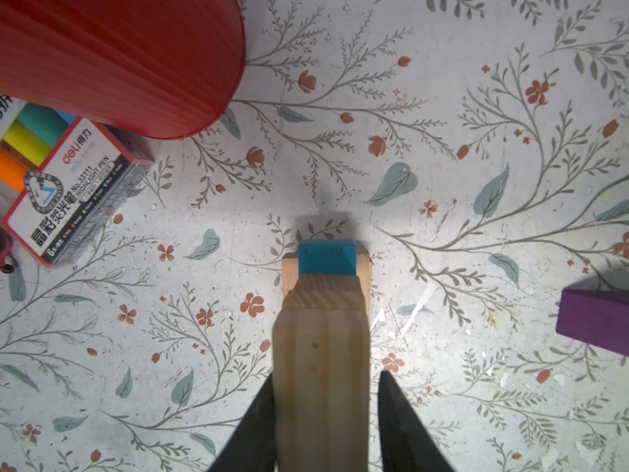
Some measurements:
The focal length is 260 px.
distance camera to the top brick at pixel column 319, row 347 = 3.0 inches
Euclidean the top brick at pixel column 319, row 347–the spot at column 276, row 298 = 4.4 inches
sensor-to-spot at column 316, row 236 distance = 6.9 inches
depth to the spot at column 276, row 298 = 7.3 inches
